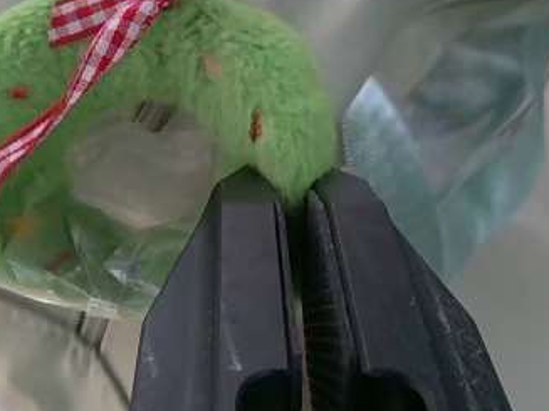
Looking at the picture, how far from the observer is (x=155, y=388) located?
0.063m

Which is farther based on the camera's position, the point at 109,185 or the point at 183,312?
the point at 109,185

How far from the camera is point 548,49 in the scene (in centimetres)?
22.4

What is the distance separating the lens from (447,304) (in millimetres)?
70

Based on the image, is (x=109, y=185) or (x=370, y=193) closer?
(x=370, y=193)

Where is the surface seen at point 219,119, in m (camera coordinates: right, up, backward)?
(-0.008, 0.012, -0.094)

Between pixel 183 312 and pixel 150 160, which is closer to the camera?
pixel 183 312

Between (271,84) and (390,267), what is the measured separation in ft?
0.102

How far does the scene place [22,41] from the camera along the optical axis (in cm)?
9.3

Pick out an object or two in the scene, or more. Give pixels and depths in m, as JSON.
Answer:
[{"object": "green plush keychain", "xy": [120, 126], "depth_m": 0.104}]

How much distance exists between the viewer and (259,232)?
0.075 m

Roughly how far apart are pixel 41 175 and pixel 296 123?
0.046 m

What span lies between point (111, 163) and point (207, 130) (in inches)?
0.78

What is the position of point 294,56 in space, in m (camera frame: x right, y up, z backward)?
(0.003, 0.021, -0.092)

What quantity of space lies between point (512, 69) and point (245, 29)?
14.8 cm

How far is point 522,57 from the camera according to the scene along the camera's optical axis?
216 millimetres

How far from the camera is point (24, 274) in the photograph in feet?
0.364

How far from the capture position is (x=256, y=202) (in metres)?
0.080
